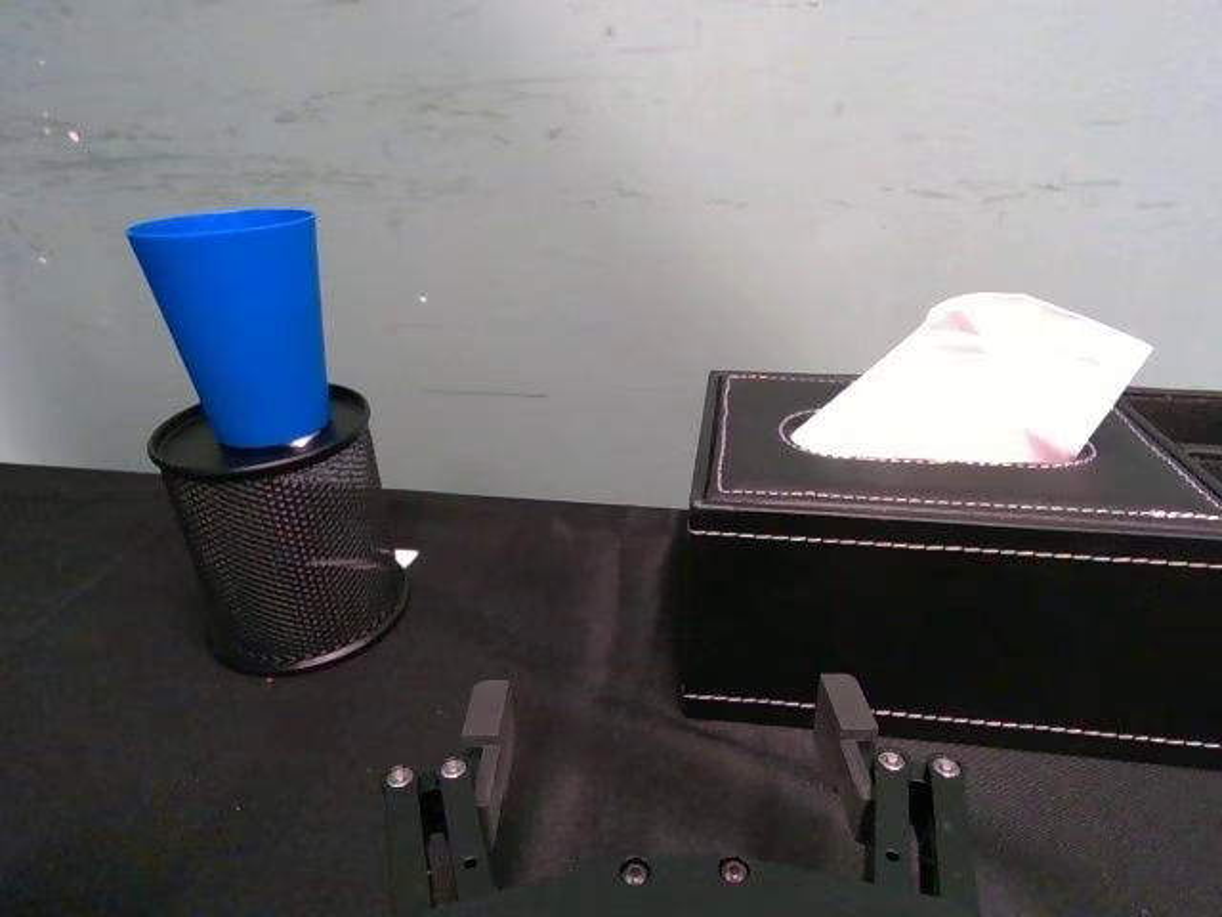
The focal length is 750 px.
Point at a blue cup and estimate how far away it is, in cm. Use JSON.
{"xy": [231, 276], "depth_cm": 25.3}
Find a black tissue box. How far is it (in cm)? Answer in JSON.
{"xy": [1033, 606], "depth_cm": 24.1}
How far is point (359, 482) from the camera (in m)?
0.304
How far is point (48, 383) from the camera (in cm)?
82.4
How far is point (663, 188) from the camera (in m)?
0.599
